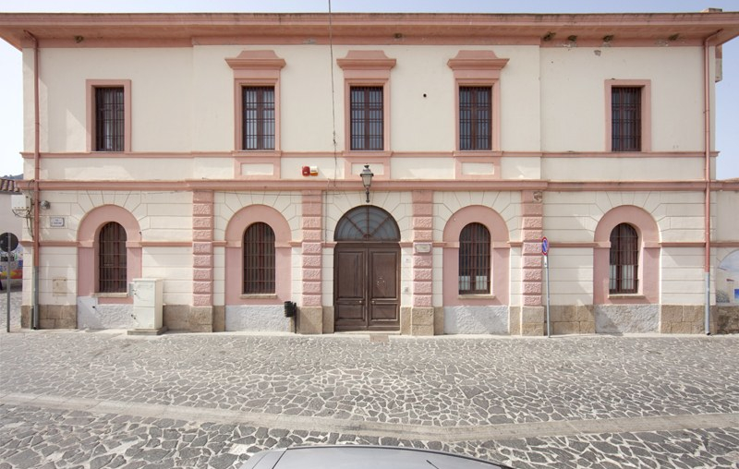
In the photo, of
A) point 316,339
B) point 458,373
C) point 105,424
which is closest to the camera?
point 105,424

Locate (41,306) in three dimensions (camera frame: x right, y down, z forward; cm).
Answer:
(-924, 204, 869)

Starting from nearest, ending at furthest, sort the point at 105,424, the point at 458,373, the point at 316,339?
1. the point at 105,424
2. the point at 458,373
3. the point at 316,339

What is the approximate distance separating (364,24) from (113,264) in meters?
9.76

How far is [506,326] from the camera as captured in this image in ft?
27.9

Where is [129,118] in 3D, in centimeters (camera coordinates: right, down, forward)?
(-673, -325, 866)

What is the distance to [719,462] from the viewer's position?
3.64m

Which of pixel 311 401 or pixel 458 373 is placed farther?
pixel 458 373

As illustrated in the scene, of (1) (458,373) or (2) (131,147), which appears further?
(2) (131,147)

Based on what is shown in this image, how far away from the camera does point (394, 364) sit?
6.38 m

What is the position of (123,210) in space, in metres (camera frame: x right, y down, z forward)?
(-6.98, -0.67, 8.75)

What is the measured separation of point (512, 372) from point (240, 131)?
892 cm

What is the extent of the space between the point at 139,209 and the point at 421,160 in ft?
26.4

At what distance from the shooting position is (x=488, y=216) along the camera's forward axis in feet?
28.3

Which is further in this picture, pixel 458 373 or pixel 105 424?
pixel 458 373

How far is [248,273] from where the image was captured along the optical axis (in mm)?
8805

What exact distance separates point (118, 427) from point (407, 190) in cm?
733

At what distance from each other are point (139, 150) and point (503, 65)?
1044 cm

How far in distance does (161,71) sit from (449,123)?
8240mm

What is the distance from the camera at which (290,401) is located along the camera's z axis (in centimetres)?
490

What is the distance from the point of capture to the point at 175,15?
827cm

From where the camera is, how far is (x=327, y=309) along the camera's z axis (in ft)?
28.0

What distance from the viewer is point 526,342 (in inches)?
309
